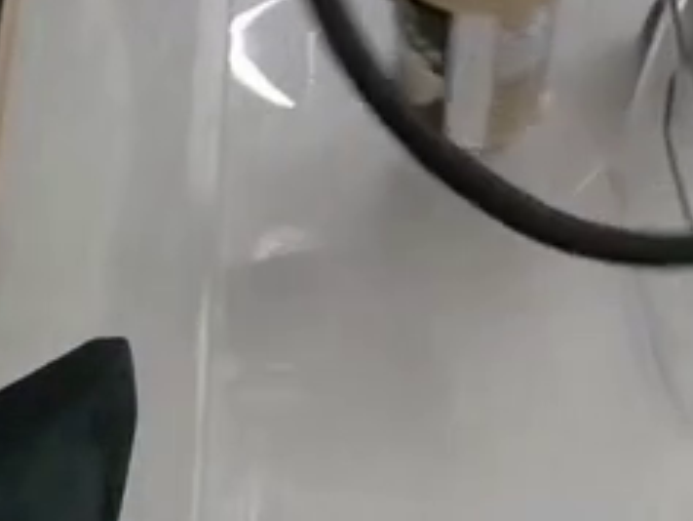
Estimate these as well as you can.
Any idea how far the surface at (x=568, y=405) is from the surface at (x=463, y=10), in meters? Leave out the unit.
0.165
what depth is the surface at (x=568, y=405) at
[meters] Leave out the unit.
0.381
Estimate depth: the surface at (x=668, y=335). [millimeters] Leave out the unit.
395
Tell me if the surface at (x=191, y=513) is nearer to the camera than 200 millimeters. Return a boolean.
False
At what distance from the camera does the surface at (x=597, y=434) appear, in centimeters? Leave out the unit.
37.6
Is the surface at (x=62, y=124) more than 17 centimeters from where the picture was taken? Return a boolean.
True
